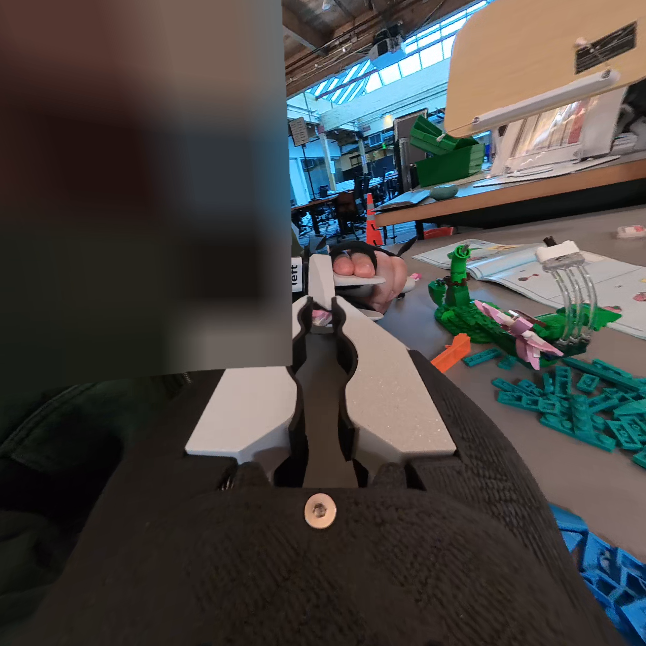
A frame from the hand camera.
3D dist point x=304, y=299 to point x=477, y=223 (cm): 66.0
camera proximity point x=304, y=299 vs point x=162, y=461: point x=162, y=461
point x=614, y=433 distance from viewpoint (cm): 15.0
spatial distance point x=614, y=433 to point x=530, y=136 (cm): 84.0
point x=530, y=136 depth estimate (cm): 68.6
